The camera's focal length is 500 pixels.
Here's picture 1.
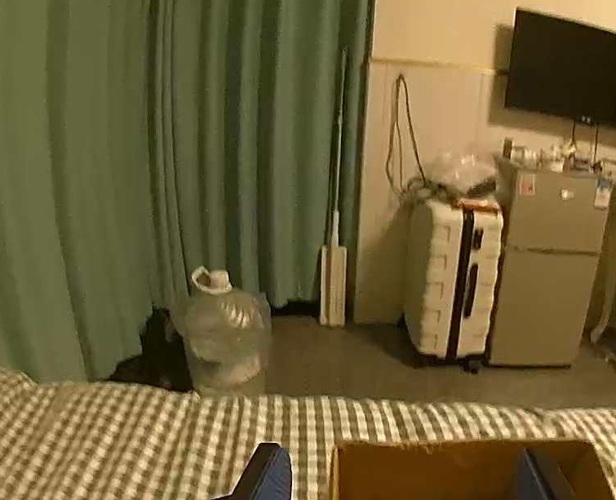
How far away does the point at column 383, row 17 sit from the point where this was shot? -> 6.1 feet
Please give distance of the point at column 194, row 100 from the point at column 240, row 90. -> 0.7 feet
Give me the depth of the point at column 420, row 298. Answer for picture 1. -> 5.9 feet
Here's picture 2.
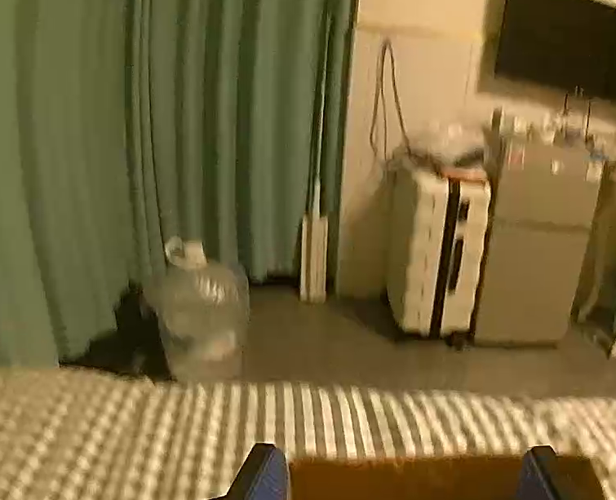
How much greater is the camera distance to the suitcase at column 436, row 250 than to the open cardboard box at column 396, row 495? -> 4.3 feet
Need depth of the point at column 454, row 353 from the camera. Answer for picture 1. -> 5.9 feet
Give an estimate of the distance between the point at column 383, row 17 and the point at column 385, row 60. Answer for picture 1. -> 0.6 feet
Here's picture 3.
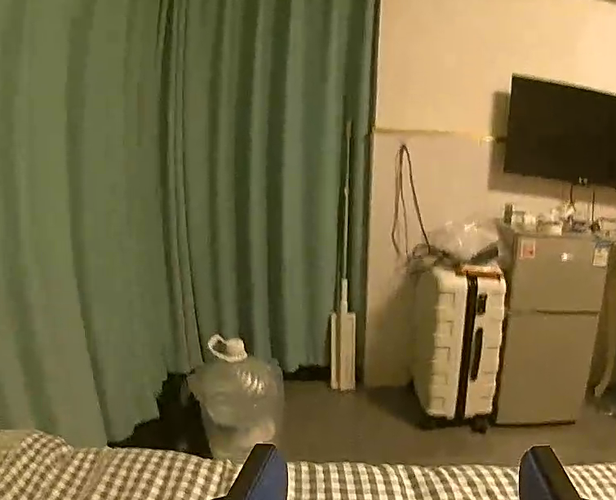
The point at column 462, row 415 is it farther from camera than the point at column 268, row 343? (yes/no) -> no
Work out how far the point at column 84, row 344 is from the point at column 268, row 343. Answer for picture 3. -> 3.3 feet
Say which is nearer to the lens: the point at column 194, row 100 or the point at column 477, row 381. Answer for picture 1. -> the point at column 477, row 381
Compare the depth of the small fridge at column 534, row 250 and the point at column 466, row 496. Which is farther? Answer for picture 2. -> the small fridge at column 534, row 250
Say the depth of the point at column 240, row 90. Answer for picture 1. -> 6.6 feet
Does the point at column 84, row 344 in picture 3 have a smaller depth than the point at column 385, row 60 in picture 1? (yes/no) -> yes
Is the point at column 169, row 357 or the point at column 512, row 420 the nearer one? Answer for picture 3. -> the point at column 512, row 420
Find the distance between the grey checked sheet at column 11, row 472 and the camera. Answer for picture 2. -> 1.2 feet
